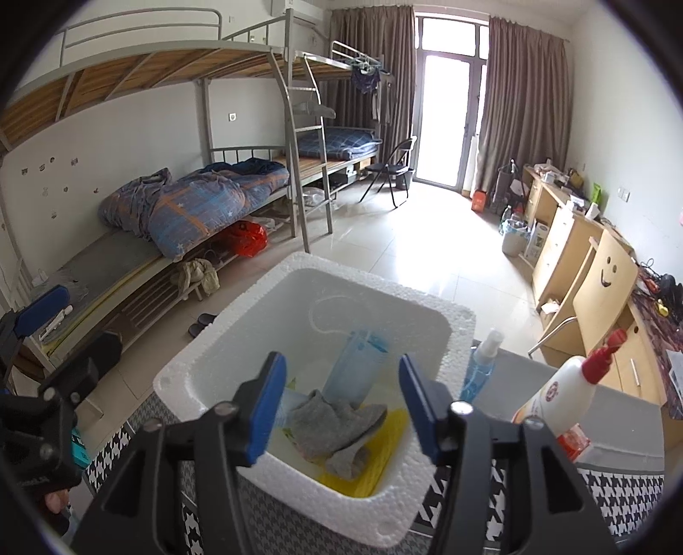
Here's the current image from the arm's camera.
<question>How much farther off is point (333, 106) than point (230, 444)?</question>
<answer>Point (333, 106) sits 10.0 feet further back.</answer>
<question>Let me know the depth of point (313, 219).</question>
<answer>Estimated at 7.7 feet.</answer>
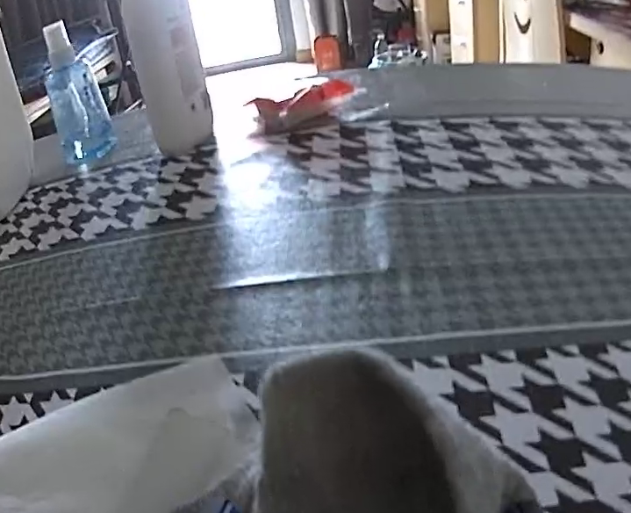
<question>How much farther off is point (130, 295) than point (24, 448)?</question>
<answer>Point (130, 295) sits 0.3 feet further back.</answer>
<question>Let me know the depth of point (355, 147).</question>
<answer>Estimated at 1.2 feet.</answer>
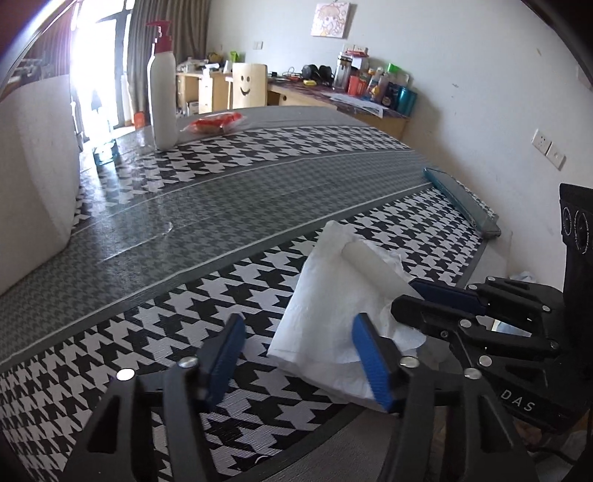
<question>How much farther off is point (278, 144) than point (230, 195)?</question>
<answer>Point (278, 144) sits 0.3 feet further back.</answer>
<question>Let me know the depth of point (185, 123).</question>
<answer>Estimated at 1.1 feet.</answer>
